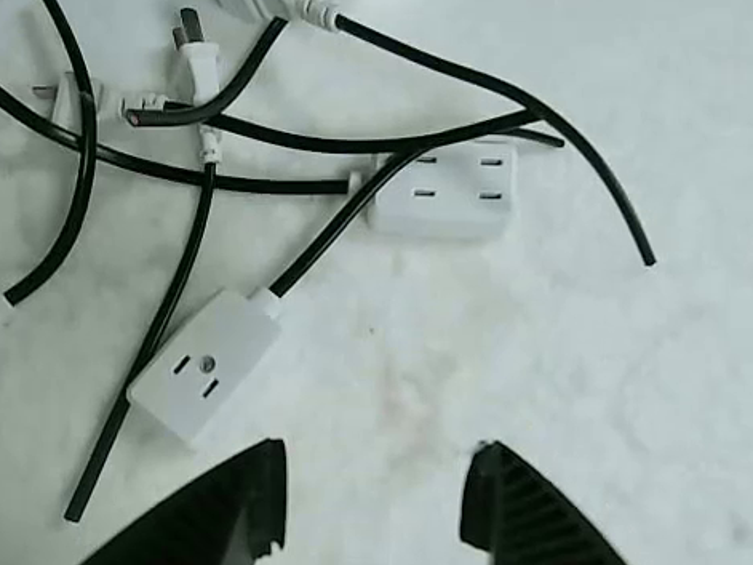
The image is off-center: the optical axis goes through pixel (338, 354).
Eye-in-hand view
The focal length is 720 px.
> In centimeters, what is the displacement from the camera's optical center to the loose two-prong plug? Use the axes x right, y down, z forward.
(-5.0, -10.8, 25.1)
